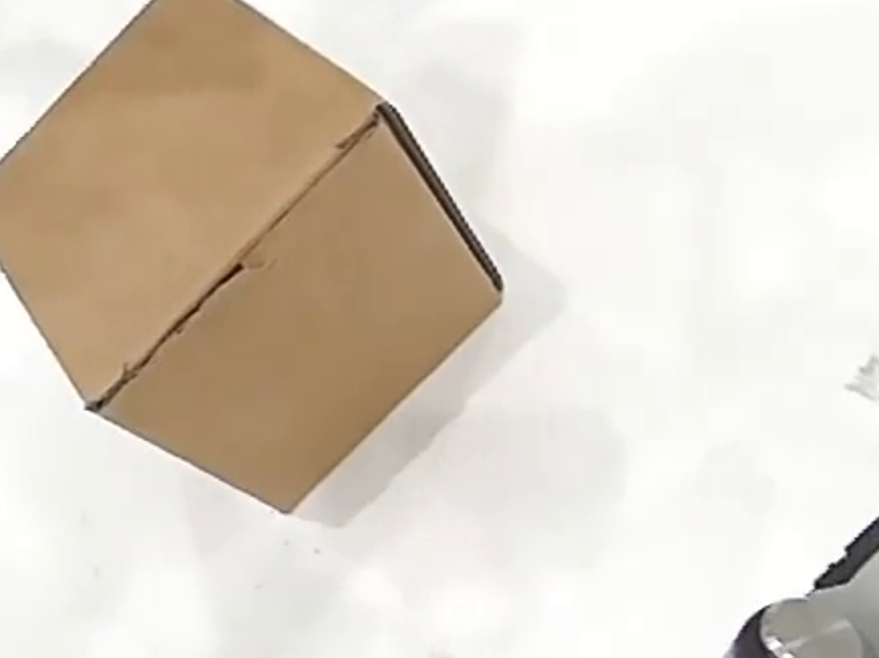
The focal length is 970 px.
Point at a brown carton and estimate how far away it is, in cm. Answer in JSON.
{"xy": [230, 240], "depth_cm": 18.4}
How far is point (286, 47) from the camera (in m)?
0.195
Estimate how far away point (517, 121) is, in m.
0.264
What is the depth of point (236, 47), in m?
0.202
